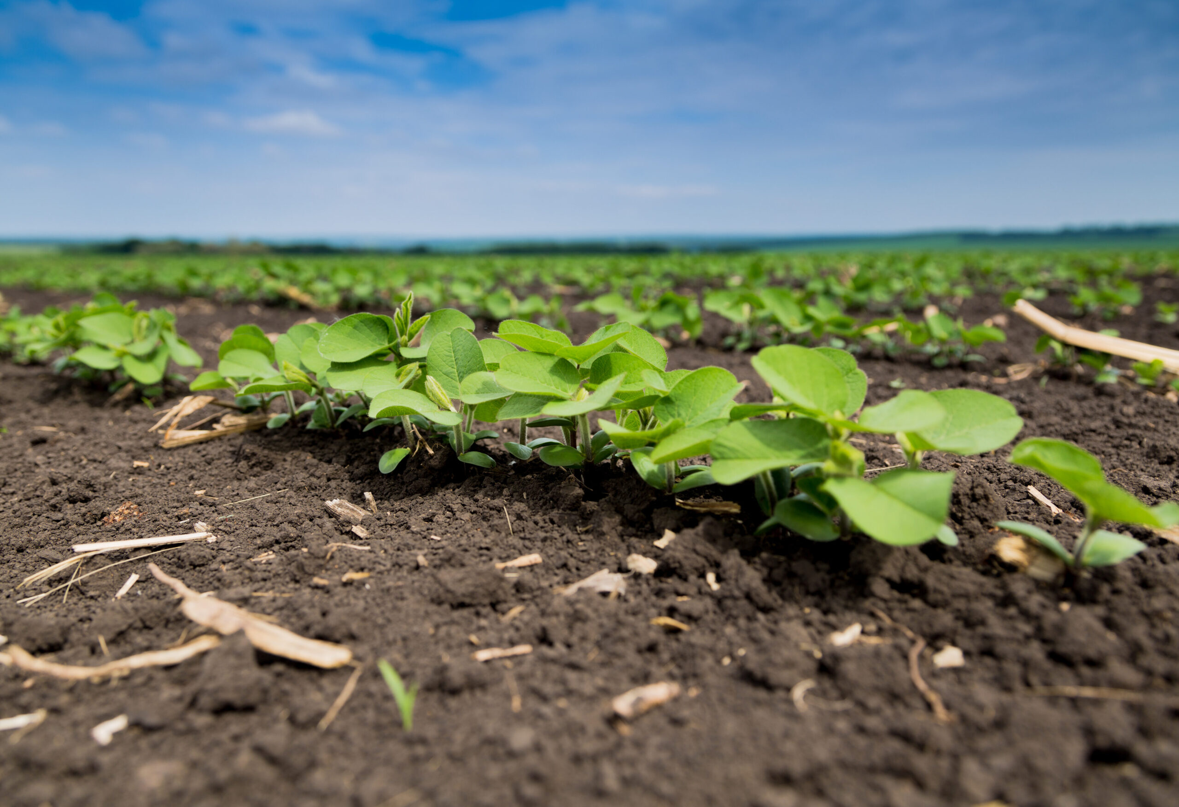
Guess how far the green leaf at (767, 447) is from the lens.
0.255 meters

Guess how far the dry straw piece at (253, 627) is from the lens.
0.248 meters

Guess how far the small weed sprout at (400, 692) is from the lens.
0.211 meters

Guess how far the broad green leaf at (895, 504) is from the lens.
0.233 meters

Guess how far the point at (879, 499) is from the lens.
0.235 meters

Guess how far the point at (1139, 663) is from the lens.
0.215 meters

